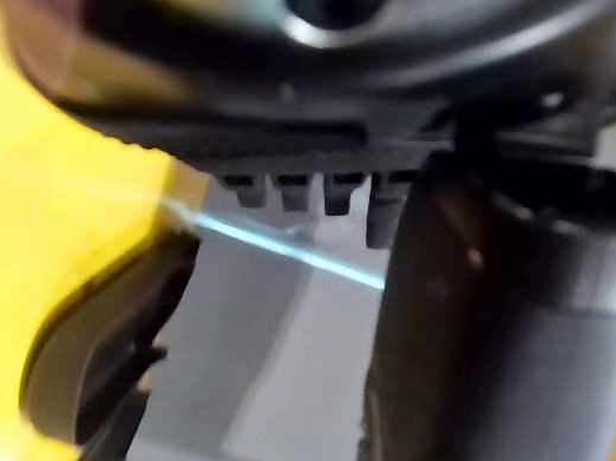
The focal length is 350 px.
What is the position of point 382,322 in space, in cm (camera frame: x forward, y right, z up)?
(6.5, 1.4, -1.7)

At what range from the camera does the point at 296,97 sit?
0.049 meters

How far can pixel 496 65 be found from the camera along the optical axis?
0.145ft

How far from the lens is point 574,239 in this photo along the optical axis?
3.7 centimetres

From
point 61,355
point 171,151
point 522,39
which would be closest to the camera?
point 522,39

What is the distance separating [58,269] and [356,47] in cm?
25.8

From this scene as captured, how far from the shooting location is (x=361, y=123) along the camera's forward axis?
5.3cm

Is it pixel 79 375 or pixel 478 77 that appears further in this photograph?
pixel 79 375

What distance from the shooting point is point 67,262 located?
0.793 feet

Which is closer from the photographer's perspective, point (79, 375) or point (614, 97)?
point (614, 97)

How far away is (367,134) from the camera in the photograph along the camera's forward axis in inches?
2.18

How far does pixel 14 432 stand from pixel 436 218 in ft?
1.134

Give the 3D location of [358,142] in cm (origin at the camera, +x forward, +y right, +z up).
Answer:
(5.8, 0.8, 1.4)

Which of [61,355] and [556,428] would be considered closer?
[556,428]

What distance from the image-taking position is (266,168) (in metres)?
0.075

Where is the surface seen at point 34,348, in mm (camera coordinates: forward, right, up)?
(238, -187, -81)

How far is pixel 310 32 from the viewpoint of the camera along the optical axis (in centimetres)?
4.4

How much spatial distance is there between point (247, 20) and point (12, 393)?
29.9 centimetres

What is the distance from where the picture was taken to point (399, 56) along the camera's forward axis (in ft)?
0.144

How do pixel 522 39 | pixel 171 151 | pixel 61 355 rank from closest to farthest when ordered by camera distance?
pixel 522 39
pixel 171 151
pixel 61 355

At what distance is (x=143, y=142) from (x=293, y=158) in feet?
0.085
